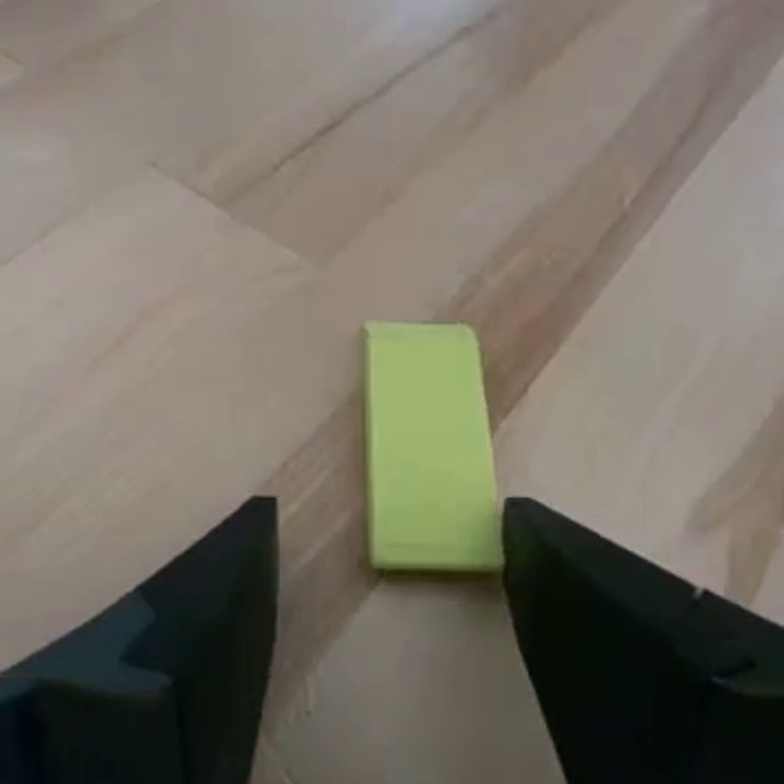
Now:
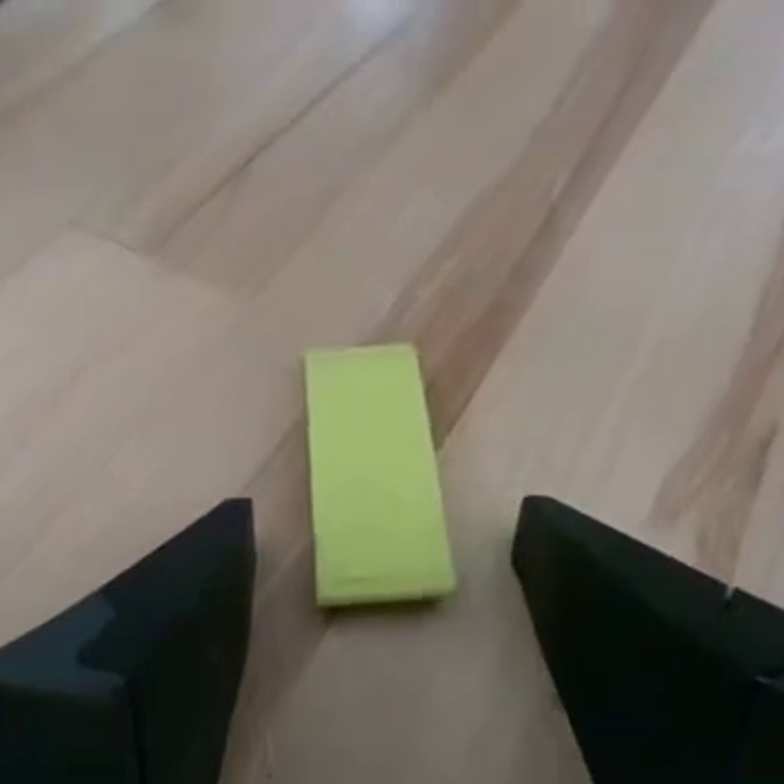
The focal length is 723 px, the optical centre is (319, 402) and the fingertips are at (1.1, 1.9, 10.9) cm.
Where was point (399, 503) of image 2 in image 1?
[452, 478]
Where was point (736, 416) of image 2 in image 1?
[776, 443]
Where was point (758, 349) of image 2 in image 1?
out of view
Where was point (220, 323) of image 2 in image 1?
[290, 286]
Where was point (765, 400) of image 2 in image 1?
out of view
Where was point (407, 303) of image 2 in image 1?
[475, 287]
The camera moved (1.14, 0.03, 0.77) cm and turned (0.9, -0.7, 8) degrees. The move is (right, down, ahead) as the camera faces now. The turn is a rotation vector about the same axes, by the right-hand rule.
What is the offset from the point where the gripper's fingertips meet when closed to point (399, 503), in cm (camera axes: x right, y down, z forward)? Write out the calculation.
Match in image 1: (452, 478)
Lens distortion: small
Without the rotation = (452, 478) rotated by (-0.9, 0.7, -8) degrees = (471, 470)
Disparity in x = 471 - 399 = 72 px
Pixels from centre = 471 - 319 = 152 px
Depth = (focal length · move right - pixels from centre · move ahead) / disparity = (723 · 1.14 - 152 · 0.77) / 72 = (824.22 - 117.04) / 72 = 707.18 / 72 = 9.8 cm
Right of the camera = (x - centre x) · depth / focal length = (399 - 319) · 9.8 / 723 = 1.1 cm
Down from the camera = (y - centre y) · depth / focal length = (503 - 402) · 9.8 / 723 = 1.4 cm
From the fingertips = (right, down, depth) - fingertips = (1.1, 1.4, 9.8) - (1.1, 1.9, 10.9) = (0.0, -0.5, -1.1) cm
Would the fingertips close on that exact spot? yes
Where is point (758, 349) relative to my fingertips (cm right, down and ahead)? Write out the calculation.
Match in image 1: out of view, so can't triangulate
Depth by eye ≈ 11.7 cm
Right of the camera = (x - centre x) · depth / focal length = (758 - 319) · 11.7 / 723 = 7.1 cm
Down from the camera = (y - centre y) · depth / focal length = (349 - 402) · 11.7 / 723 = -0.9 cm
From the fingertips = (right, down, depth) - fingertips = (7.1, -0.9, 11.7) - (1.1, 1.9, 10.9) = (6.0, -2.8, 0.8) cm
Would the fingertips close on that exact spot? no
